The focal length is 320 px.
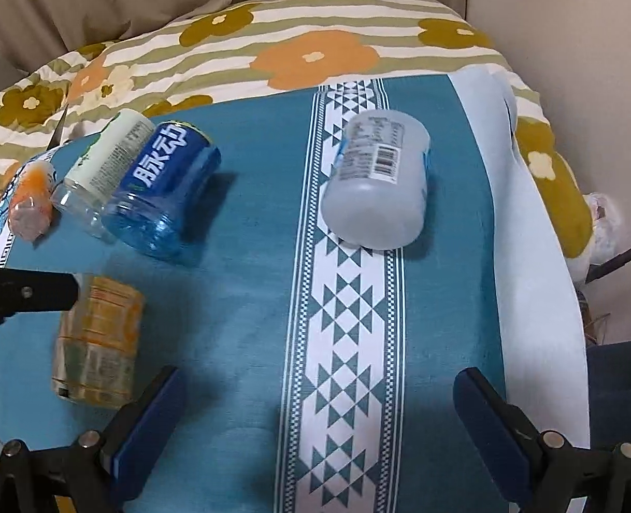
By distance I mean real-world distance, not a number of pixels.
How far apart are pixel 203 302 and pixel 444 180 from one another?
7.73 inches

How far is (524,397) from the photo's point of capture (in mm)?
115

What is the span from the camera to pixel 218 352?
0.620 ft

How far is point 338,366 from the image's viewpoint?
6.96 inches

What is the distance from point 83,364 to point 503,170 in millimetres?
284

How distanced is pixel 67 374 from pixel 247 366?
11.4 cm

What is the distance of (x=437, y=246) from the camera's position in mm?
201

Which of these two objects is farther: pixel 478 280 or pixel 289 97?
pixel 289 97

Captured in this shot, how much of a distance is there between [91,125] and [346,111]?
818 millimetres

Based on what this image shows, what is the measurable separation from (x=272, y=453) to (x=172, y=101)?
76.5 centimetres

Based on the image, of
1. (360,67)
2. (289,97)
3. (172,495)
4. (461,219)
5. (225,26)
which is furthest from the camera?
(225,26)

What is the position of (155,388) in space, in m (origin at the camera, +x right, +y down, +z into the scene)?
(-0.051, 0.041, 0.085)

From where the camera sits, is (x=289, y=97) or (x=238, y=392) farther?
(x=289, y=97)

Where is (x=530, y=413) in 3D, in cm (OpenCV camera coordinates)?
(10.1, 7.1, 11.0)

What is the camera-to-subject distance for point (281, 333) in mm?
189

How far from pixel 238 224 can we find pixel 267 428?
142mm

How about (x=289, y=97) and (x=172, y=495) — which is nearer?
(x=172, y=495)

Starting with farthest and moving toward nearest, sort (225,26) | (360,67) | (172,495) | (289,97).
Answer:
(225,26)
(360,67)
(289,97)
(172,495)

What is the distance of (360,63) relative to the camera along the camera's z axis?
1.966 feet

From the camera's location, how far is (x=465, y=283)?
0.186 metres

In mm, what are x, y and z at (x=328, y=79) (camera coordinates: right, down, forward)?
(25, -370, 588)

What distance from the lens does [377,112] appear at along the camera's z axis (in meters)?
0.185

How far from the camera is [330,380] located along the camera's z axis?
0.173 m
